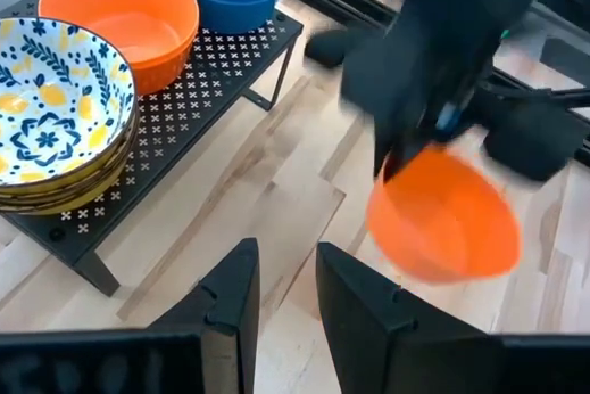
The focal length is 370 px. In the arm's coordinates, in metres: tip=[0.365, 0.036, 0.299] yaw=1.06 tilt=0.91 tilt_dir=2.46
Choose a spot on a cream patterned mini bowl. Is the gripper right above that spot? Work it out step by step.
Cream patterned mini bowl: at (14, 105)
Going straight down, the gripper lands at: (206, 364)
Offset right in the image ≈ -0.153 m
Offset up in the image ≈ 0.132 m
Image right, in the arm's axes = (cos(yaw), sin(yaw)) = (cos(1.06), sin(1.06)) = (0.489, 0.872)
Image up, in the arm's axes = (-sin(yaw), cos(yaw)) = (-0.872, 0.489)
Move = offset right · image right + offset up · image up = -0.153 · (0.489, 0.872) + 0.132 · (-0.872, 0.489) = (-0.190, -0.069) m
Goal = tip + move = (0.365, 0.036) + (-0.190, -0.069) = (0.175, -0.033) m
Distance to move = √((-0.190)² + (-0.069)²) = 0.202 m
Lined up (within 0.02 m)? 0.202 ≥ 0.02, so no
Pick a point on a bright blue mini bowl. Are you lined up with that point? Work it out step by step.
Bright blue mini bowl: at (237, 6)
Going straight down, the gripper lands at: (206, 364)
Offset right in the image ≈ -0.012 m, after correcting for the viewing angle (in raw pixels, the point is right of the landing spot)
Offset up in the image ≈ 0.269 m
Image right, in the arm's axes = (cos(yaw), sin(yaw)) = (cos(1.06), sin(1.06)) = (0.489, 0.872)
Image up, in the arm's axes = (-sin(yaw), cos(yaw)) = (-0.872, 0.489)
Move = offset right · image right + offset up · image up = -0.012 · (0.489, 0.872) + 0.269 · (-0.872, 0.489) = (-0.240, 0.121) m
Goal = tip + move = (0.365, 0.036) + (-0.240, 0.121) = (0.125, 0.157) m
Distance to move = √((-0.240)² + 0.121²) = 0.269 m
Lined up (within 0.02 m)? 0.269 ≥ 0.02, so no
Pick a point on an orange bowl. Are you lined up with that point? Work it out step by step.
Orange bowl: at (143, 16)
Going straight down, the gripper lands at: (206, 364)
Offset right in the image ≈ -0.092 m
Offset up in the image ≈ 0.267 m
Image right, in the arm's axes = (cos(yaw), sin(yaw)) = (cos(1.06), sin(1.06)) = (0.489, 0.872)
Image up, in the arm's axes = (-sin(yaw), cos(yaw)) = (-0.872, 0.489)
Move = offset right · image right + offset up · image up = -0.092 · (0.489, 0.872) + 0.267 · (-0.872, 0.489) = (-0.278, 0.050) m
Goal = tip + move = (0.365, 0.036) + (-0.278, 0.050) = (0.087, 0.086) m
Distance to move = √((-0.278)² + 0.050²) = 0.282 m
Lined up (within 0.02 m)? 0.282 ≥ 0.02, so no
